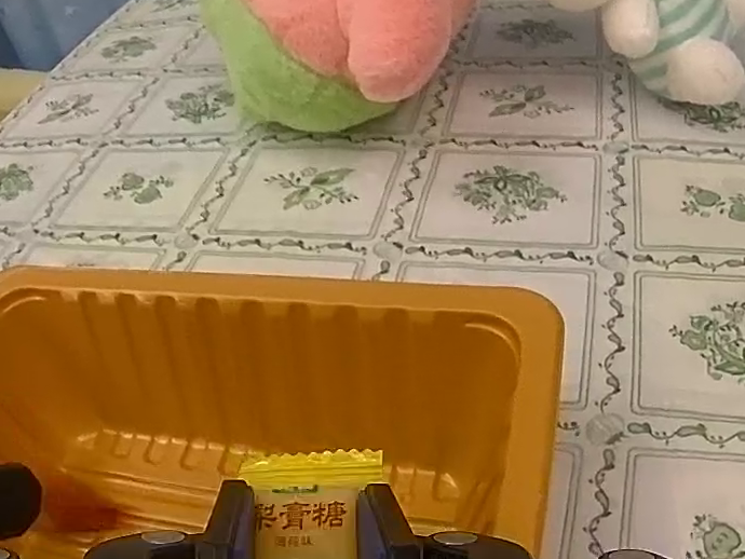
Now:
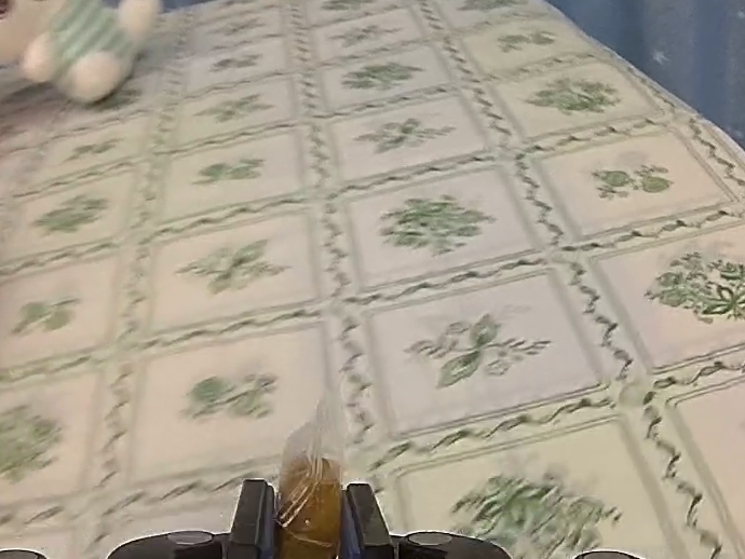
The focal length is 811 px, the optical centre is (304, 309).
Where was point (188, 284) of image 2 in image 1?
out of view
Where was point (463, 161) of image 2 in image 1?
out of view
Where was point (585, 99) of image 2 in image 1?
out of view
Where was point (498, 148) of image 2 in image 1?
out of view
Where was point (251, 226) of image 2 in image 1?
out of view
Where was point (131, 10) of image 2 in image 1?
out of view
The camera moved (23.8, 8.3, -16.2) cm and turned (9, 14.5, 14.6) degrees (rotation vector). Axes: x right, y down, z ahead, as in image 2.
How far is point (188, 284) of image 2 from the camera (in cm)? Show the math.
Match in image 1: out of view, so can't triangulate
Depth ≈ 39.6 cm
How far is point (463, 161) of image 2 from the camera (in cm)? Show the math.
Match in image 1: out of view, so can't triangulate
Depth ≈ 42.0 cm
